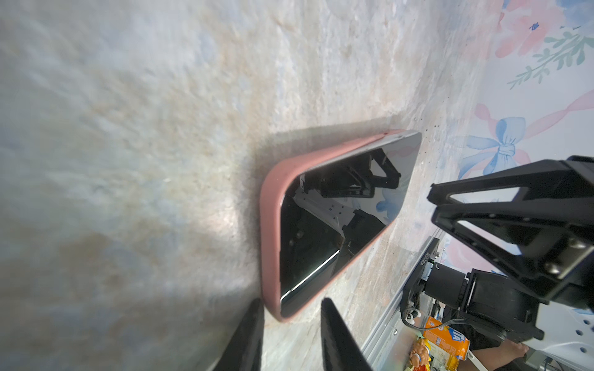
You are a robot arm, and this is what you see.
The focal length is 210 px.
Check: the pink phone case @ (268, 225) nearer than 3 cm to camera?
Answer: nope
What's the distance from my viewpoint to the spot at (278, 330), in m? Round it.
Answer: Depth: 0.11 m.
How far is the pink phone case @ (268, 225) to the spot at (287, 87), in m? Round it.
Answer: approx 0.05 m
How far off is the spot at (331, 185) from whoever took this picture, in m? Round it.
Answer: Close to 0.09 m.
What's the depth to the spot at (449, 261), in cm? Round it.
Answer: Roughly 65 cm.
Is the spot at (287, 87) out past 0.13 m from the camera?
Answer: nope
